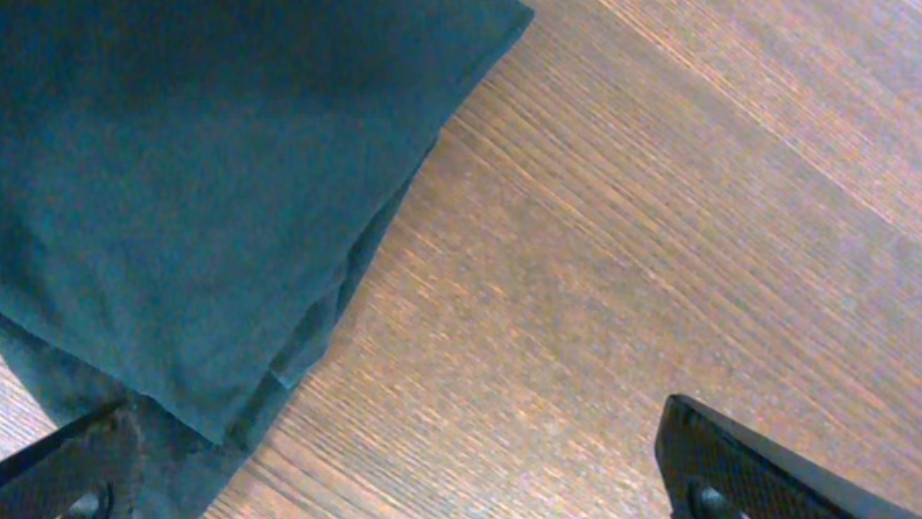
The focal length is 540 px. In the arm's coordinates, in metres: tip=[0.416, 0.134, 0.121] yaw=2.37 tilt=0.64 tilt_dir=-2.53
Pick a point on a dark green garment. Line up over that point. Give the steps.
Dark green garment: at (156, 156)
Spot straight below the gripper: (358, 371)
Error right in the picture ≈ -0.082 m
Error up in the picture ≈ 0.085 m
Picture right, in the arm's axes = (cos(yaw), sin(yaw)) = (cos(2.37), sin(2.37)) = (-0.717, 0.697)
Picture up, in the arm's axes = (-sin(yaw), cos(yaw)) = (-0.697, -0.717)
Move = error right * picture right + error up * picture up = -0.082 * (-0.717, 0.697) + 0.085 * (-0.697, -0.717) = (0.000, -0.118) m
New position = tip + move = (0.416, 0.134) + (0.000, -0.118) = (0.416, 0.016) m
Length of the move = sqrt(0.000^2 + (-0.118)^2) = 0.118 m
Lined up already (within 0.02 m)? 0.118 >= 0.02, so no
